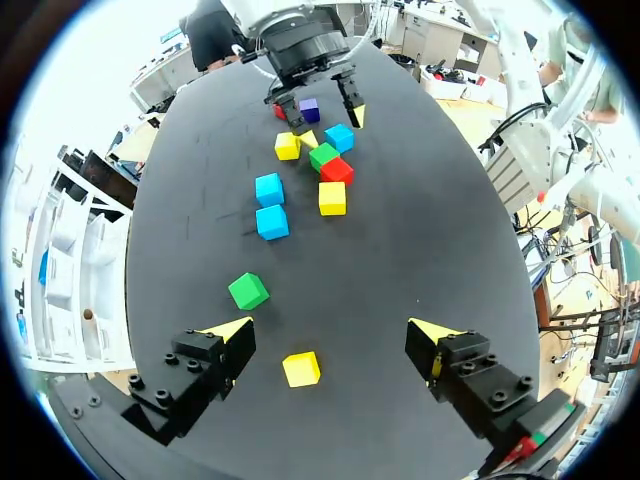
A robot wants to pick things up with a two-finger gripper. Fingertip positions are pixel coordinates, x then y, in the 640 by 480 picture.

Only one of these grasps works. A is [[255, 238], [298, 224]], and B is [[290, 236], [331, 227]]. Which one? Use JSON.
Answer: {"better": "A", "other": "finger_hits_object"}

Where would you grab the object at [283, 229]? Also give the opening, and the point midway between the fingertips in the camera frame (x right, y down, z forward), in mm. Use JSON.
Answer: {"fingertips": [[255, 232], [296, 219]], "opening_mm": 54, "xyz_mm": [-67, -23, 255]}

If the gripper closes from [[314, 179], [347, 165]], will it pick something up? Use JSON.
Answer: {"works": true}

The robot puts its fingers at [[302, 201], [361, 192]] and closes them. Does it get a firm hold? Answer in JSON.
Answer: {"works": true}

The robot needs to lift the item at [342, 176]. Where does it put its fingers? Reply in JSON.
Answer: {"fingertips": [[314, 184], [359, 176]]}

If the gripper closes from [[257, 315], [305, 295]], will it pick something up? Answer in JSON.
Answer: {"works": false, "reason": "finger_hits_object"}

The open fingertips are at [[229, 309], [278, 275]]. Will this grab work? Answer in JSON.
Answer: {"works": true}

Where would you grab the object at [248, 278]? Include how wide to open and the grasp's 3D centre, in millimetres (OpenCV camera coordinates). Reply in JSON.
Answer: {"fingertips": [[236, 304], [269, 280]], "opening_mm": 53, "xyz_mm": [-91, 57, 232]}

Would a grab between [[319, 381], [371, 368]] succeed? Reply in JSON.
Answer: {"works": false, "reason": "finger_hits_object"}

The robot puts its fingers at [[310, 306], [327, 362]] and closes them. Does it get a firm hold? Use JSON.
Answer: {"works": false, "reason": "slips"}

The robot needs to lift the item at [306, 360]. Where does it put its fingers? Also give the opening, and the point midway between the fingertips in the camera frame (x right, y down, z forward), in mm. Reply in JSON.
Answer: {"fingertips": [[282, 370], [326, 361]], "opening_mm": 52, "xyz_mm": [-28, 134, 204]}

